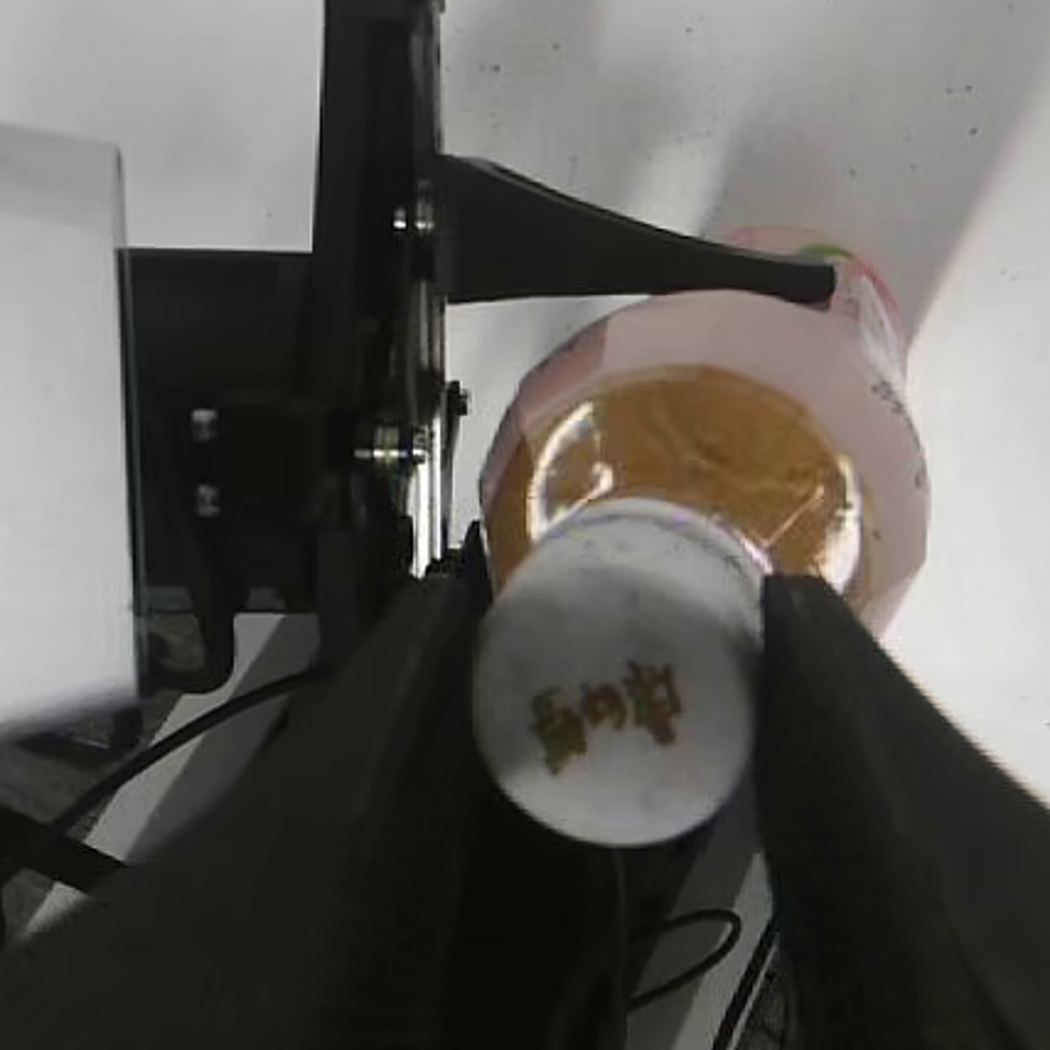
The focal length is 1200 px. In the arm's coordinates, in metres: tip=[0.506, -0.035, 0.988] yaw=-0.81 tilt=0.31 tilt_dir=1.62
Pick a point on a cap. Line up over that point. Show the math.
Cap: at (613, 694)
Going straight down, the gripper lands at: (621, 667)
Gap right in the image ≈ 0.001 m
Gap up in the image ≈ 0.001 m
Image right, in the arm's axes = (cos(yaw), sin(yaw)) = (cos(-0.81), sin(-0.81)) = (0.689, -0.724)
Image up, in the arm's axes = (-sin(yaw), cos(yaw)) = (0.724, 0.689)
Move = gap right × image right + gap up × image up = 0.001 × (0.689, -0.724) + 0.001 × (0.724, 0.689) = (0.001, 0.000) m
Goal = tip + move = (0.506, -0.035) + (0.001, 0.000) = (0.507, -0.035) m
Length of the move = √(0.001² + 0.000²) = 0.001 m
Lined up before the move (within 0.02 m)? 0.001 < 0.02, so yes
